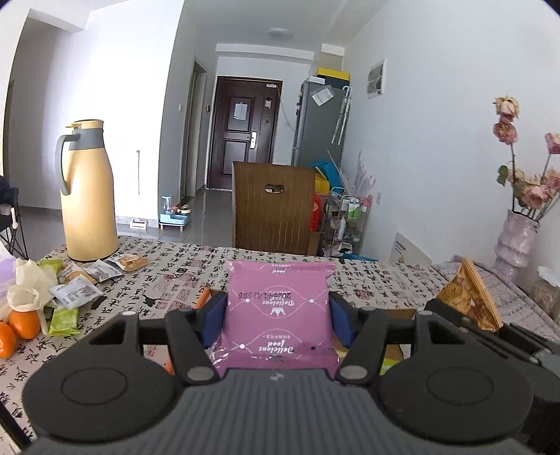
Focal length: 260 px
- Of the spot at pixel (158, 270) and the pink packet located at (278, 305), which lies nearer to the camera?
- the pink packet located at (278, 305)
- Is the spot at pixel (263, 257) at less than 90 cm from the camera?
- yes
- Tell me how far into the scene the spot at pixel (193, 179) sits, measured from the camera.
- approximately 377 cm
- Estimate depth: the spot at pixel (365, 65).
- approximately 219 cm
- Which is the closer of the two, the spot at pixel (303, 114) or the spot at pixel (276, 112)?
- the spot at pixel (303, 114)
